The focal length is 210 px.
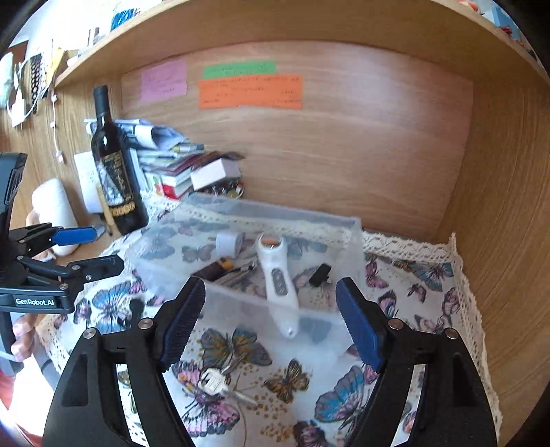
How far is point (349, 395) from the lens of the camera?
0.15 m

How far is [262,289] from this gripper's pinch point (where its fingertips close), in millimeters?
142

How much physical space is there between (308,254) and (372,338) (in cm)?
25.6

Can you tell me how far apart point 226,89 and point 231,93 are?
14mm

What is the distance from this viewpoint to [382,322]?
0.235ft

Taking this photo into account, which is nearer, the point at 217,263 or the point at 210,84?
the point at 217,263

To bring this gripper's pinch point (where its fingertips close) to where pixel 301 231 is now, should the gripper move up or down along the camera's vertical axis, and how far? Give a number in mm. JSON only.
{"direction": "up", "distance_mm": 31}

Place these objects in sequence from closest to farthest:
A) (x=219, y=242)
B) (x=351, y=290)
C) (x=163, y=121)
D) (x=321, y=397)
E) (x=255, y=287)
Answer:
1. (x=351, y=290)
2. (x=321, y=397)
3. (x=255, y=287)
4. (x=219, y=242)
5. (x=163, y=121)

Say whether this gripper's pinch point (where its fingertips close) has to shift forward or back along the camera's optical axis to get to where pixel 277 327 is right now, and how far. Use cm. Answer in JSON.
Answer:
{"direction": "forward", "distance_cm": 5.9}

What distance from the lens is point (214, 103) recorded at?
0.36 metres

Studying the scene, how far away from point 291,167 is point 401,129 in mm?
218

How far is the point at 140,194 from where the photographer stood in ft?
1.17

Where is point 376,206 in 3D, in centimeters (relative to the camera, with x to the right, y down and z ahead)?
(20.7, -4.2, 37.3)

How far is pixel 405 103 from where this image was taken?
25.3cm

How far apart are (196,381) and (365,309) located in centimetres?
18.2

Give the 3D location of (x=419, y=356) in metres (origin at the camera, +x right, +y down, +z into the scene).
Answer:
(0.054, 0.047, 0.052)

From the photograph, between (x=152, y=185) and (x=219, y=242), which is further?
(x=152, y=185)

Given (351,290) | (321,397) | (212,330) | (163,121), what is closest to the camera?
(351,290)

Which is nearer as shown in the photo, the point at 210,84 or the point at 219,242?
the point at 219,242

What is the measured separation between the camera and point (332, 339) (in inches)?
6.81

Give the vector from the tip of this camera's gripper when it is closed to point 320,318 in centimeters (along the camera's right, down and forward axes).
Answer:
(3.9, 3.5, 2.5)

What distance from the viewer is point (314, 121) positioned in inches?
12.93

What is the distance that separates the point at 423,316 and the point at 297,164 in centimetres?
33.1

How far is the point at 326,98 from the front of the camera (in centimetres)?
29.8

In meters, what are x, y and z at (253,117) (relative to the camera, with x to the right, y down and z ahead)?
(-0.030, -0.205, 0.354)

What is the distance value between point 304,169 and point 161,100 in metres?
0.36

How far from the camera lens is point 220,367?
17.8 centimetres
